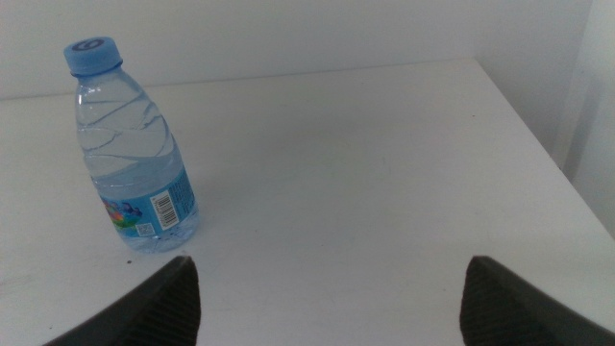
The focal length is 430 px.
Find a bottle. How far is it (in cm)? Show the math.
Location: (127, 140)
Edge pixels: (85, 40), (169, 249)
Apparent size = sqrt((169 - 85)^2 + (249 - 40)^2) = 225 px
True size ≈ 16.4 cm
Depth = focal length * true size / apparent size = 430 * 16.4 / 225 = 31.3 cm
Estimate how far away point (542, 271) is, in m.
0.301
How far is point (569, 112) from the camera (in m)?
0.644
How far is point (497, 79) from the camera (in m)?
0.633
